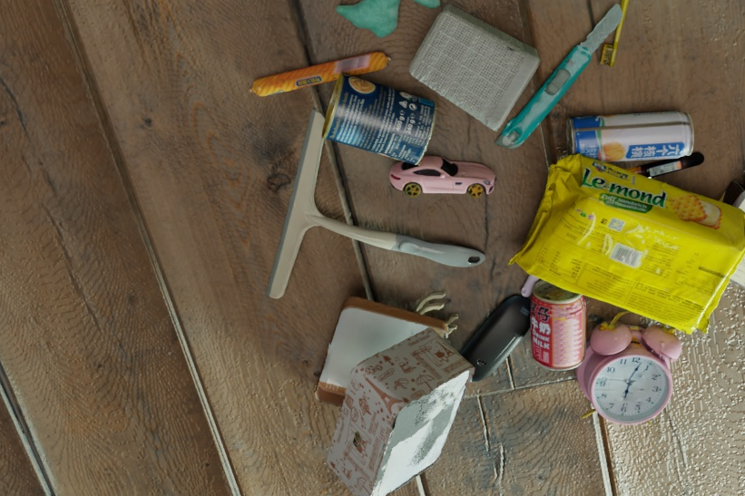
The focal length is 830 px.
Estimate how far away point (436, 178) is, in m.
0.930
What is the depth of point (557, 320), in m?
0.969
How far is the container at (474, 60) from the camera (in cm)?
89.1
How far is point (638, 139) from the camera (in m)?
0.908
